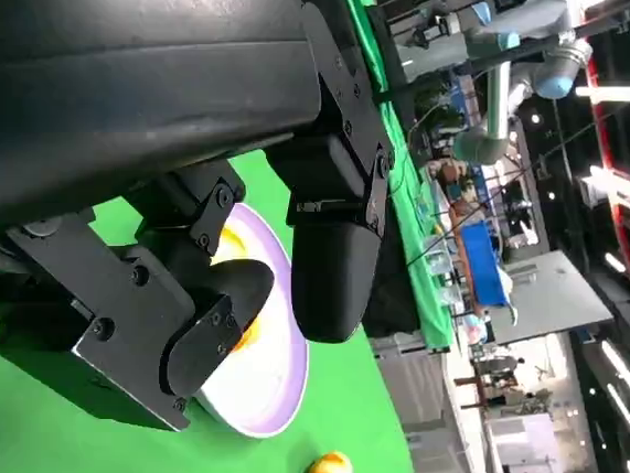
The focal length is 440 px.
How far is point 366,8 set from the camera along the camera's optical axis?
46.18 inches

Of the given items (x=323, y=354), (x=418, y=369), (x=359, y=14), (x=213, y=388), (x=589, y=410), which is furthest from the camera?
(x=589, y=410)

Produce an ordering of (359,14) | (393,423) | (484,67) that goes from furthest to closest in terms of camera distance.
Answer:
(359,14) → (484,67) → (393,423)

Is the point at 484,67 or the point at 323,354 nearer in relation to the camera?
the point at 323,354

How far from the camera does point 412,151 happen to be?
1.389 meters

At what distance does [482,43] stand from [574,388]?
14.110 ft

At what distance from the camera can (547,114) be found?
5032mm

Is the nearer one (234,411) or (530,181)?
(234,411)

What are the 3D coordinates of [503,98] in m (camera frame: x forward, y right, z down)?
(1.517, 0.669, -0.492)

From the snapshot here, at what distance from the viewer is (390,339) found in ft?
3.958

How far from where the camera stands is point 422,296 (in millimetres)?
1132

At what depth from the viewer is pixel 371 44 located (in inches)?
41.73

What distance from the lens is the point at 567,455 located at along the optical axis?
14.989ft

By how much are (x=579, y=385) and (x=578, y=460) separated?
84.8 cm

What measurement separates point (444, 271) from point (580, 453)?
4.763 meters

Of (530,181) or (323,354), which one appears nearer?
(323,354)

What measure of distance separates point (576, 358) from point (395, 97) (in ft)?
15.589

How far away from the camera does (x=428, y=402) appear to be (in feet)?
4.420

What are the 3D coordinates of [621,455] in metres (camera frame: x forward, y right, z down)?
(4.420, 3.243, 2.334)

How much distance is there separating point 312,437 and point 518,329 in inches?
45.26

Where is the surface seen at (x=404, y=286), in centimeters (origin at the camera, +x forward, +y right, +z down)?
(113.8, 23.5, 13.1)

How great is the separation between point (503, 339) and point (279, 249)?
3.875 ft

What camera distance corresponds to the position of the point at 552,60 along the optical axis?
1661mm
